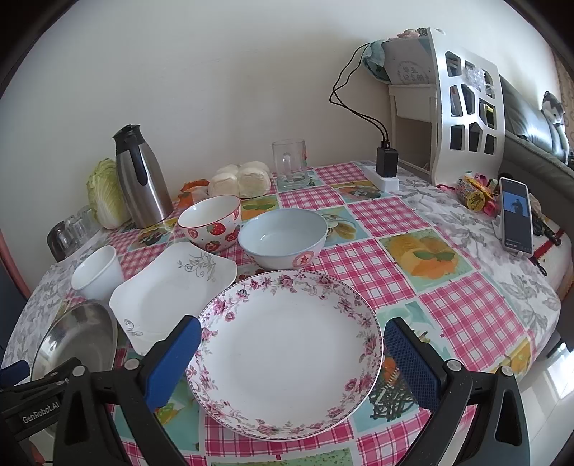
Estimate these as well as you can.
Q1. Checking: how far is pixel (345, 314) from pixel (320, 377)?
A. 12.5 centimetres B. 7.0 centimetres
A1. B. 7.0 centimetres

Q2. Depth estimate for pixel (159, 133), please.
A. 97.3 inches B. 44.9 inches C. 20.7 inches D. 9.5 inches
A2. C. 20.7 inches

